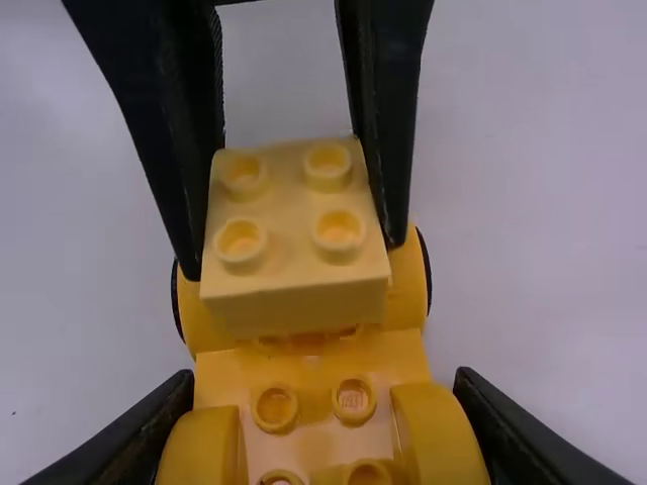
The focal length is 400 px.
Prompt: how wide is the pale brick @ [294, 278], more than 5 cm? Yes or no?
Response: No

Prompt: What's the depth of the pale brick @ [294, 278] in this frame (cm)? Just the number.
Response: 6.9

